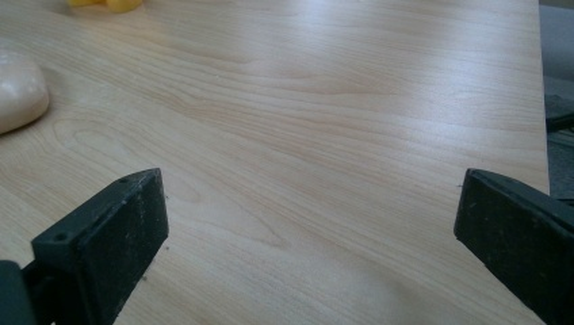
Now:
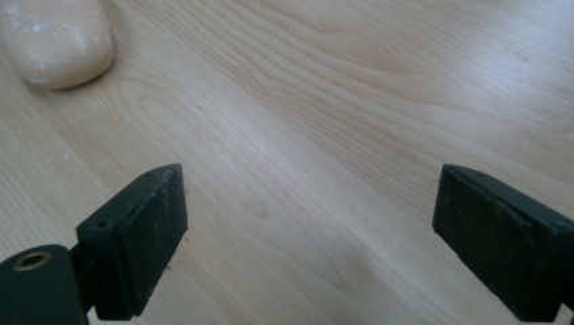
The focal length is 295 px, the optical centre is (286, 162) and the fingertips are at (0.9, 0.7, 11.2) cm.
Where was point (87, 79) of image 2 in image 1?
[20, 123]
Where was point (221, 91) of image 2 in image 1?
[154, 115]
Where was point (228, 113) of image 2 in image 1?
[161, 129]
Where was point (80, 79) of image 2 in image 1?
[12, 122]
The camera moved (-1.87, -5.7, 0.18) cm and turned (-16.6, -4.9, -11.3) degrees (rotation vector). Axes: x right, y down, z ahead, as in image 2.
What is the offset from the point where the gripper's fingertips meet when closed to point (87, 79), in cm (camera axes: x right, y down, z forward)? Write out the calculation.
Same point in image 1: (20, 123)
Lens distortion: small
Corrected for the turn = (20, 123) rotated by (16.6, 4.9, 11.3) degrees = (58, -16)
Parallax in y = -16 − 79 = -95 px
Pixels from centre = -16 − 162 = -178 px
Depth = (focal length × move down − pixels from centre × move ahead) / parallax = (295 × (-5.7) − (-178) × 0.18) / (-95) = (-1681.5 − (-32.04)) / (-95) = -1649.46 / (-95) = 17.4 cm
Right of the camera ≈ -11.9 cm
Down from the camera ≈ -4.9 cm
Offset = (right, down, depth) − fingertips = (-11.9, -4.9, 17.4) − (0.9, 0.7, 11.2) = (-12.8, -5.6, 6.2) cm
Between the fingers? no
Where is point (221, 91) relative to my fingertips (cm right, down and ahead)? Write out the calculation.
Same point in image 1: (154, 115)
Lens distortion: small
Corrected for the turn = (154, 115) rotated by (16.6, 4.9, 11.3) degrees = (192, -1)
Parallax in y = -1 − 91 = -92 px
Pixels from centre = -1 − 162 = -163 px
Depth = (focal length × move down − pixels from centre × move ahead) / parallax = (295 × (-5.7) − (-163) × 0.18) / (-92) = (-1681.5 − (-29.34)) / (-92) = -1652.16 / (-92) = 18.0 cm
Right of the camera = (x − centre x) × depth / focal length = (221 − 286) × 18.0 / 295 = -4.0 cm
Down from the camera = (y − centre y) × depth / focal length = (91 − 162) × 18.0 / 295 = -4.3 cm
Offset = (right, down, depth) − fingertips = (-4.0, -4.3, 18.0) − (0.9, 0.7, 11.2) = (-4.9, -5.0, 6.8) cm
Between the fingers? no
